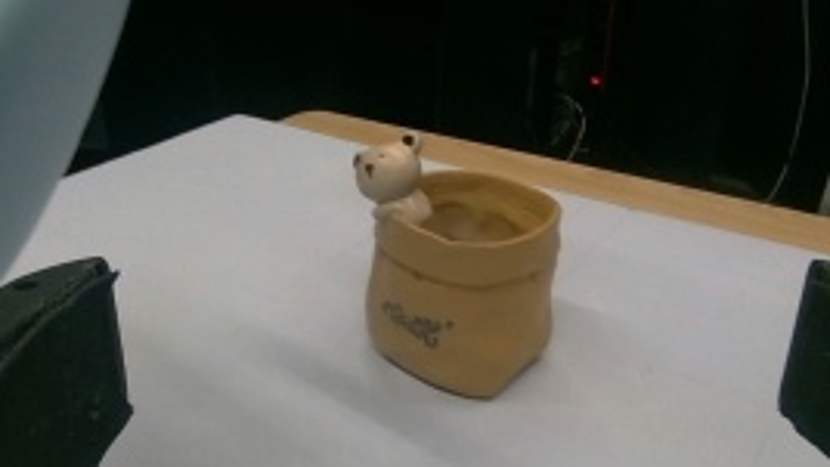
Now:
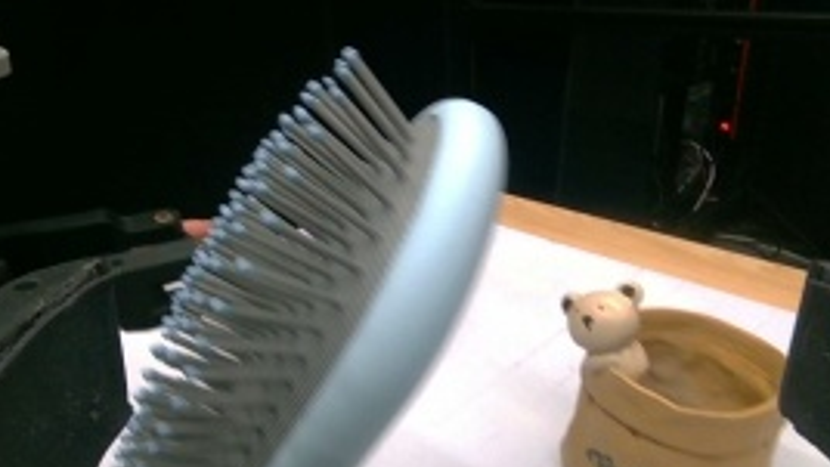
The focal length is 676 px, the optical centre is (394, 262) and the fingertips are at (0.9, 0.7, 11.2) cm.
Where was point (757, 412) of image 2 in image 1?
[518, 241]
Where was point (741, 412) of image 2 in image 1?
[503, 241]
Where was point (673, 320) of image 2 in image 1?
[464, 180]
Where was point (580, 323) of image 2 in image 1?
[364, 172]
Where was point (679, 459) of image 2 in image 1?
[455, 294]
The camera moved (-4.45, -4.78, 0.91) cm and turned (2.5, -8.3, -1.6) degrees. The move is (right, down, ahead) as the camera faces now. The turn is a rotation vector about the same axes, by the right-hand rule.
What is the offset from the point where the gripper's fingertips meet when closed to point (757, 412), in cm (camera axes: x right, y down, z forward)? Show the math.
Same point in image 1: (518, 241)
Lens distortion: small
With the camera's turn undone = (518, 241) rotated by (-2.5, 8.3, 1.6) degrees = (623, 275)
Shift in y = 275 - 412 = -137 px
Pixels from centre = 275 - 262 = 13 px
Depth = (focal length × move down - pixels from centre × move ahead) / shift = (676 × (-4.78) - 13 × 0.91) / (-137) = (-3231.28 - 11.83) / (-137) = -3243.11 / (-137) = 23.7 cm
Right of the camera = (x - centre x) × depth / focal length = (757 - 394) × 23.7 / 676 = 12.7 cm
Down from the camera = (y - centre y) × depth / focal length = (412 - 262) × 23.7 / 676 = 5.3 cm
From the fingertips = (right, down, depth) - fingertips = (12.7, 5.3, 23.7) - (0.9, 0.7, 11.2) = (11.8, 4.6, 12.5) cm
Would closing now pinch that exact spot? no
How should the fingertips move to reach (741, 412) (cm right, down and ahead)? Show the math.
Same point in image 1: (503, 241)
Lens distortion: small
With the camera's turn undone = (503, 241) rotated by (-2.5, 8.3, 1.6) degrees = (607, 275)
Shift in y = 275 - 412 = -137 px
Pixels from centre = 275 - 262 = 13 px
Depth = (focal length × move down - pixels from centre × move ahead) / shift = (676 × (-4.78) - 13 × 0.91) / (-137) = (-3231.28 - 11.83) / (-137) = -3243.11 / (-137) = 23.7 cm
Right of the camera = (x - centre x) × depth / focal length = (741 - 394) × 23.7 / 676 = 12.2 cm
Down from the camera = (y - centre y) × depth / focal length = (412 - 262) × 23.7 / 676 = 5.3 cm
From the fingertips = (right, down, depth) - fingertips = (12.2, 5.3, 23.7) - (0.9, 0.7, 11.2) = (11.3, 4.6, 12.5) cm
Would closing now pinch that exact spot? no
